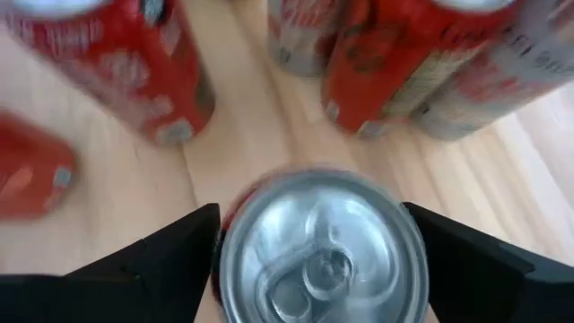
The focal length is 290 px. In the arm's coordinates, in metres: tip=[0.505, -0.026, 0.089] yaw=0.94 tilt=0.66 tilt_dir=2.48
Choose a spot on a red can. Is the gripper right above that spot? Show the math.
Red can: pixel (409, 39)
Spot straight below the gripper: (312, 213)
Error right in the picture ≈ 0.038 m
Error up in the picture ≈ 0.068 m
Picture right, in the arm's axes = (cos(yaw), sin(yaw)) = (cos(0.94), sin(0.94)) = (0.590, 0.808)
Picture up, in the arm's axes = (-sin(yaw), cos(yaw)) = (-0.808, 0.590)
Move = error right × picture right + error up × picture up = 0.038 × (0.590, 0.808) + 0.068 × (-0.808, 0.590) = (-0.033, 0.071) m
Goal = tip + move = (0.505, -0.026) + (-0.033, 0.071) = (0.472, 0.045) m
Length of the move = √((-0.033)² + 0.071²) = 0.078 m
Lined up (within 0.02 m)? 0.078 ≥ 0.02, so no
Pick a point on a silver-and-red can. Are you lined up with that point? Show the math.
Silver-and-red can: pixel (303, 21)
Spot straight below the gripper: (312, 213)
Error right in the picture ≈ 0.000 m
Error up in the picture ≈ 0.115 m
Picture right, in the arm's axes = (cos(yaw), sin(yaw)) = (cos(0.94), sin(0.94)) = (0.590, 0.808)
Picture up, in the arm's axes = (-sin(yaw), cos(yaw)) = (-0.808, 0.590)
Move = error right × picture right + error up × picture up = 0.000 × (0.590, 0.808) + 0.115 × (-0.808, 0.590) = (-0.093, 0.068) m
Goal = tip + move = (0.505, -0.026) + (-0.093, 0.068) = (0.412, 0.042) m
Length of the move = √((-0.093)² + 0.068²) = 0.115 m
Lined up (within 0.02 m)? 0.115 ≥ 0.02, so no
